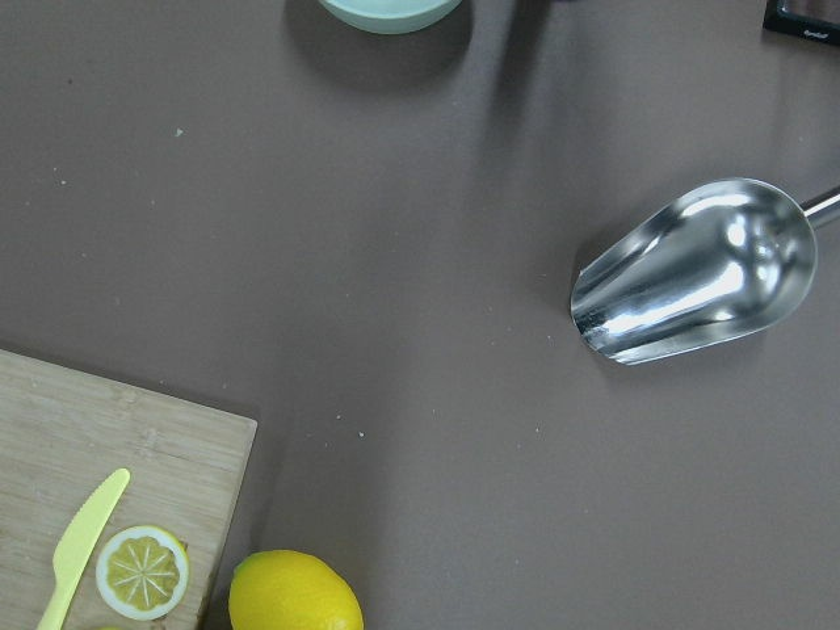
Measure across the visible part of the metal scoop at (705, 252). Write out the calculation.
Physical span ≈ 9.7 cm
Endpoints: (688, 193), (732, 339)
Apparent span = √((732 − 688)² + (339 − 193)²) = 152 px
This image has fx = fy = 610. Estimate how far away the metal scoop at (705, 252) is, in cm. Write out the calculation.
Depth = focal length × physical span / apparent span = 610 × 9.7 / 152 = 38.9 cm
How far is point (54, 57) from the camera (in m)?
0.44
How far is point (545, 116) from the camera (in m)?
0.43
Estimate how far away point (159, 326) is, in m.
0.42
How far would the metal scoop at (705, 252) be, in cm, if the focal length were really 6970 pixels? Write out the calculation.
Depth = focal length × physical span / apparent span = 6970 × 9.7 / 152 = 444.8 cm
